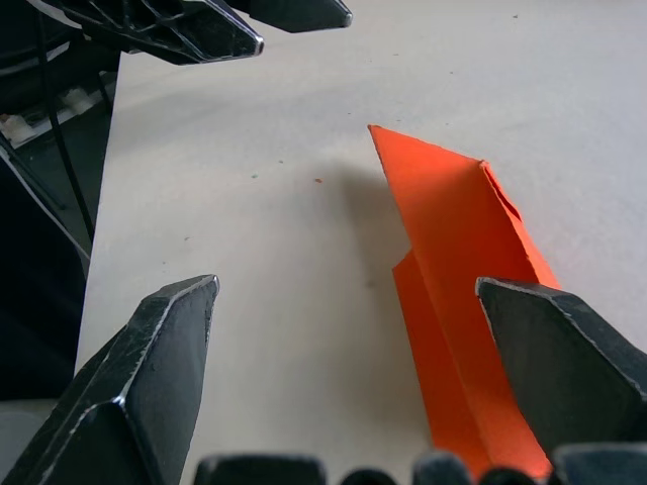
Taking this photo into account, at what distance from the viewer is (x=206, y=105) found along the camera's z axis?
27.3 cm

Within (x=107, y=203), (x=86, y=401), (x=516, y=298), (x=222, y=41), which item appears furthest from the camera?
(x=107, y=203)

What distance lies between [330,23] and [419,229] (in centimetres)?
10.0

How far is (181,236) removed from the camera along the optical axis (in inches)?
7.82

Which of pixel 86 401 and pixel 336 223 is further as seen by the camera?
pixel 336 223

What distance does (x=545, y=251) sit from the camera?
15.9cm

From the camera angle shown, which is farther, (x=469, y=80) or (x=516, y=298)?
(x=469, y=80)

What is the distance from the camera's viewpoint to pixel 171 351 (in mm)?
72

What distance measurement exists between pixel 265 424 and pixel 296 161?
0.456ft

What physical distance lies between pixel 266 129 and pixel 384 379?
16.9 cm

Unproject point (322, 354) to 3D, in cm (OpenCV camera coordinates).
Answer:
(0.0, 4.2, 14.7)

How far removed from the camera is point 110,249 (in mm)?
198

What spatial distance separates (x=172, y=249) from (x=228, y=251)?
0.03 metres

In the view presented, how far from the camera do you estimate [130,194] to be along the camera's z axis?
0.735ft

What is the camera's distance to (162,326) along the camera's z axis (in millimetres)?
70

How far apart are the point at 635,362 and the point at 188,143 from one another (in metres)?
0.24

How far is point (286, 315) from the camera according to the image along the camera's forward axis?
16.0 cm

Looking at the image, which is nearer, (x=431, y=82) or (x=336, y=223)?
(x=336, y=223)

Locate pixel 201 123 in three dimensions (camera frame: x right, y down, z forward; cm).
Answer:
(-8.0, -7.6, 26.0)

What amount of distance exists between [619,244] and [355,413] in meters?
0.12

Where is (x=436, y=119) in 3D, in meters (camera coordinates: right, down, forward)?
(0.065, -0.069, 0.228)

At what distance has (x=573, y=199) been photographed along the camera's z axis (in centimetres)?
17.4

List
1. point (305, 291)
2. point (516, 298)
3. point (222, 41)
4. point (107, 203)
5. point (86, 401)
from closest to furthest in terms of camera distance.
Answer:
point (86, 401)
point (516, 298)
point (222, 41)
point (305, 291)
point (107, 203)
